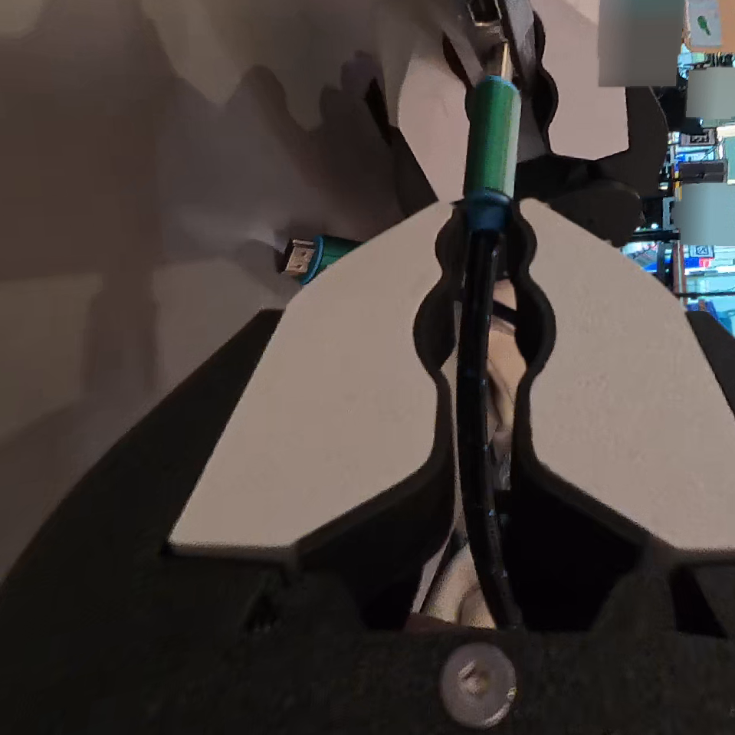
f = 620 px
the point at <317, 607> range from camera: 6.4 centimetres
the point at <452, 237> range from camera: 11.7 centimetres
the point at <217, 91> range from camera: 19.6 centimetres
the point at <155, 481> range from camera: 7.8 centimetres
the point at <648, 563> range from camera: 6.2 centimetres
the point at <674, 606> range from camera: 6.1 centimetres
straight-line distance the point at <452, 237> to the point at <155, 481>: 6.6 centimetres
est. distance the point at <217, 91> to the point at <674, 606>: 19.1 centimetres
